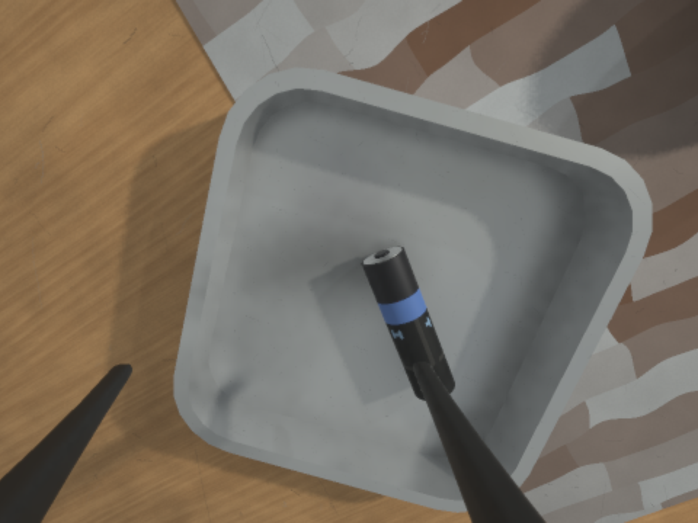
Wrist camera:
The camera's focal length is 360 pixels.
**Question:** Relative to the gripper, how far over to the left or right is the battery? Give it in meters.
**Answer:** 0.050 metres to the right

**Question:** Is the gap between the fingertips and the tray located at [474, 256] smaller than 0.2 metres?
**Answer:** yes

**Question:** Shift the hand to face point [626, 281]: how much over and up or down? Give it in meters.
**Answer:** 0.124 metres to the right; 0.022 metres up

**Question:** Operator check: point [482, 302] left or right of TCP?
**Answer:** right

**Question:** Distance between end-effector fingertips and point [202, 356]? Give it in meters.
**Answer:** ~0.060 metres

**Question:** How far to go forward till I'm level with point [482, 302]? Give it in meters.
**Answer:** ~0.042 metres

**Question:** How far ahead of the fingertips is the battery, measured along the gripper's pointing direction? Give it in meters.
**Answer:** ~0.027 metres

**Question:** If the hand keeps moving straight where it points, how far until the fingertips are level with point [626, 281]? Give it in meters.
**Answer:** ~0.016 metres

